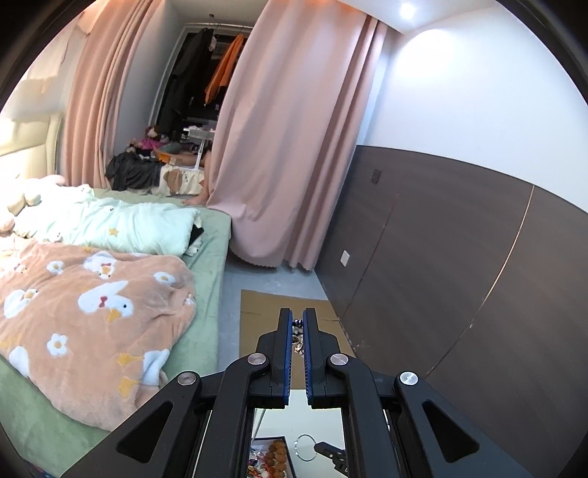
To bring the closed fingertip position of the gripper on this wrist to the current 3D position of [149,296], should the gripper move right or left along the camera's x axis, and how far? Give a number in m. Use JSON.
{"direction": "left", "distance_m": 0.413}

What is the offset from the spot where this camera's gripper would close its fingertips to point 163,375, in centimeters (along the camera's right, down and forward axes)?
(-29.5, 23.3, 26.1)

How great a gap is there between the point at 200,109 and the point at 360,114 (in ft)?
5.600

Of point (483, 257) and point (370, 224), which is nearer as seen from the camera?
point (483, 257)

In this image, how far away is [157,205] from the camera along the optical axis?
93.1 cm

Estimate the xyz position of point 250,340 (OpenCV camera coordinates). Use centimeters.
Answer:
(-24.9, 46.5, 116.7)

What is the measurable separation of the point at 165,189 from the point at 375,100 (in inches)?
71.89

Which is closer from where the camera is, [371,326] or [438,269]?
[438,269]

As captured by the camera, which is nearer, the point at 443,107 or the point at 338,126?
the point at 443,107

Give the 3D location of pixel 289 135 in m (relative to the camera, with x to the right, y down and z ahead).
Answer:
(-0.048, -0.837, 1.429)

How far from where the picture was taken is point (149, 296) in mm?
535

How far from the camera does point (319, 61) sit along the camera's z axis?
1.203m

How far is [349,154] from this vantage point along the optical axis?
157.1 centimetres

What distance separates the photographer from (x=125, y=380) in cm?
29.8

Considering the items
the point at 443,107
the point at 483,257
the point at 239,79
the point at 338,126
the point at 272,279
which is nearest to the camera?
the point at 483,257

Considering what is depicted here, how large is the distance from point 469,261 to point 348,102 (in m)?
1.373

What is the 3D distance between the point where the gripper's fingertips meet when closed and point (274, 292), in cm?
152.2

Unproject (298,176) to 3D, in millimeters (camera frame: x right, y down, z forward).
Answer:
(17, -560, 1542)

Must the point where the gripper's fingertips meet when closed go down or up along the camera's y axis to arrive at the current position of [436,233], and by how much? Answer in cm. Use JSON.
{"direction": "up", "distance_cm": 13.1}

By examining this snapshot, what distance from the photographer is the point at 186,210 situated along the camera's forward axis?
1.021 meters

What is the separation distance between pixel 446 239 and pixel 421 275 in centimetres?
20.3

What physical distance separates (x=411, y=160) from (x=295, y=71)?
1009 mm

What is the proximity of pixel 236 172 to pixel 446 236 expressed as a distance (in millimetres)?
1350

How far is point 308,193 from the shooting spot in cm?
168.2

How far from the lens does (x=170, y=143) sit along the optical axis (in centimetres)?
188.7

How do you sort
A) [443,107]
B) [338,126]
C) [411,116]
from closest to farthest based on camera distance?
[443,107]
[411,116]
[338,126]

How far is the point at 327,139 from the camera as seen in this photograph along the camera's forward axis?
1.508 meters
